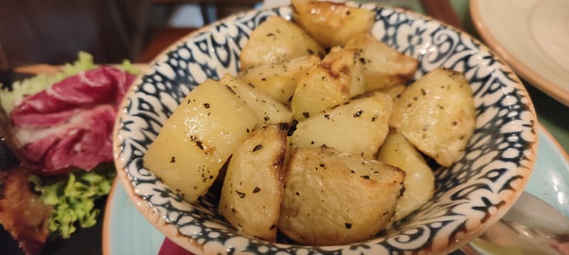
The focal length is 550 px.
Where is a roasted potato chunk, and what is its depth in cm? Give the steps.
Position in the image: (337, 197)
Edge pixels: (282, 204), (402, 187)
Size in pixels = sqrt((402 - 282)**2 + (204 - 187)**2) = 121 px
Real size ~ 4.7 cm
Depth = focal length * real size / size in pixels = 550 * 4.7 / 121 = 21.4 cm
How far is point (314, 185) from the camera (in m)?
0.214
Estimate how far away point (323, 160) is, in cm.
21.3
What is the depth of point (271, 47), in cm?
27.8
